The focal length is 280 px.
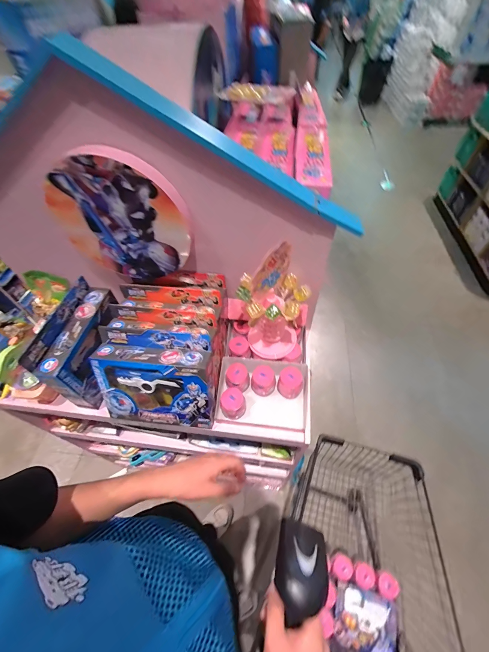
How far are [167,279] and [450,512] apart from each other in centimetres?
179.6

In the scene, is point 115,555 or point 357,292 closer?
point 115,555

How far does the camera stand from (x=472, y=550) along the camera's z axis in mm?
1284

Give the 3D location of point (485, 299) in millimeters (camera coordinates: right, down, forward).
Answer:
(1833, -199, 2097)

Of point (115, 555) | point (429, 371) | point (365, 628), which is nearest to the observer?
point (115, 555)

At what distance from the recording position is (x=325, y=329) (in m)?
2.16

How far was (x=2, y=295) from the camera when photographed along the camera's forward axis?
1.94 m

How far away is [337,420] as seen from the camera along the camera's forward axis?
1697mm

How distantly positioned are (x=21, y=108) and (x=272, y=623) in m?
0.80

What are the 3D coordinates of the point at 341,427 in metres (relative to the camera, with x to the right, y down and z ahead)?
(0.589, 0.616, 1.670)

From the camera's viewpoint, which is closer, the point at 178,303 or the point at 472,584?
the point at 178,303

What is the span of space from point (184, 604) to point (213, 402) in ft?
1.30

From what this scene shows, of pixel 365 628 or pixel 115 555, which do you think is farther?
pixel 365 628

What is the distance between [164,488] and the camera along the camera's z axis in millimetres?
440

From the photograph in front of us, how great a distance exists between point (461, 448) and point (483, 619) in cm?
72.6

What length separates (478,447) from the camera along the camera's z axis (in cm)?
156.4

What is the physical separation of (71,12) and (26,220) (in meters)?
0.41

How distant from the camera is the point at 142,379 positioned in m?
0.65

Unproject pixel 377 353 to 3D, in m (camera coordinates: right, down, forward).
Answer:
(1.011, 0.207, 2.096)

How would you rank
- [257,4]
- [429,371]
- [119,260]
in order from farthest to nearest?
1. [429,371]
2. [257,4]
3. [119,260]

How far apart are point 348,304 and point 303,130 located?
5.908 feet

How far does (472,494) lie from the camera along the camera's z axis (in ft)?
4.66

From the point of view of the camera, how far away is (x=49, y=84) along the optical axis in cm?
38.4
